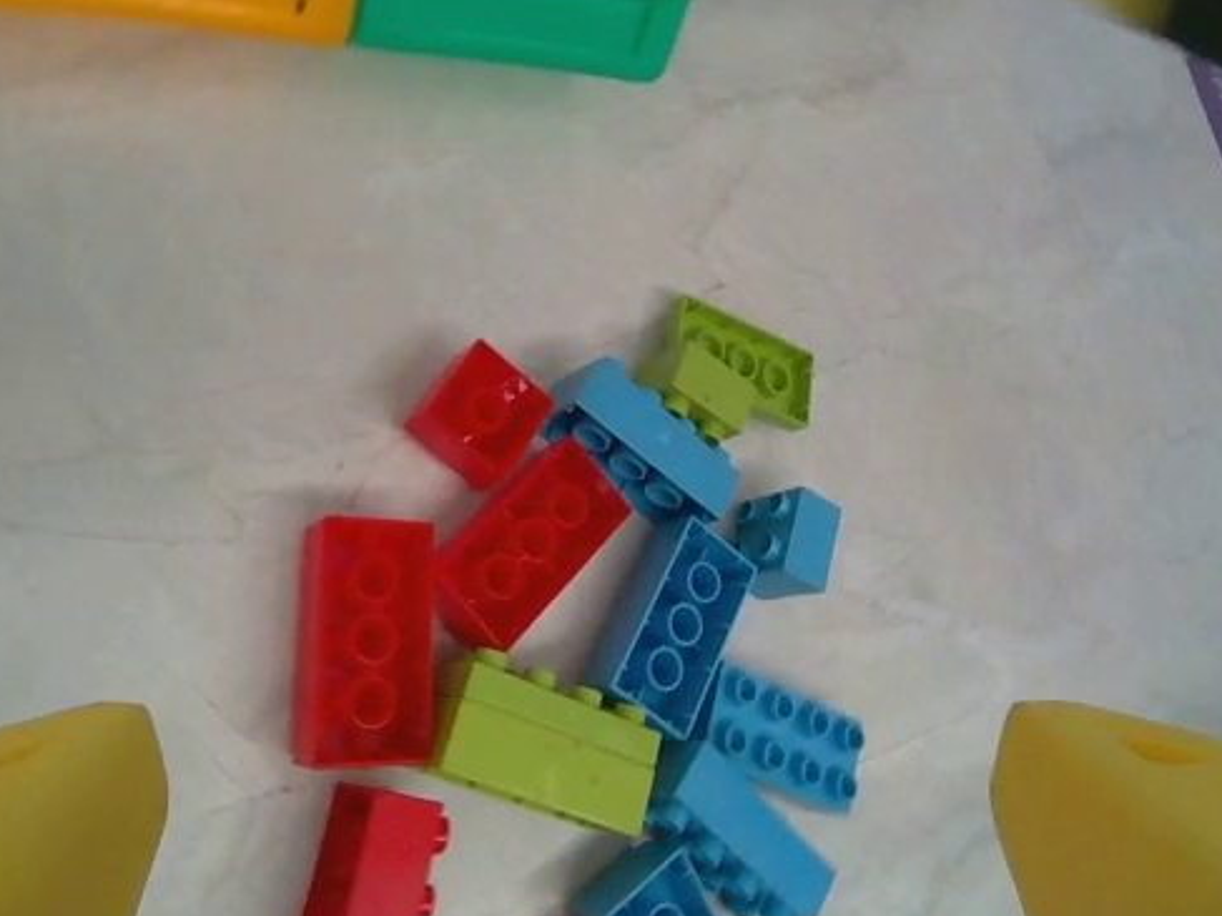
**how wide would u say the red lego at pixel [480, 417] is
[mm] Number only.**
34

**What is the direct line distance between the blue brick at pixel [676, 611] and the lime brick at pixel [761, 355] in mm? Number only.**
115

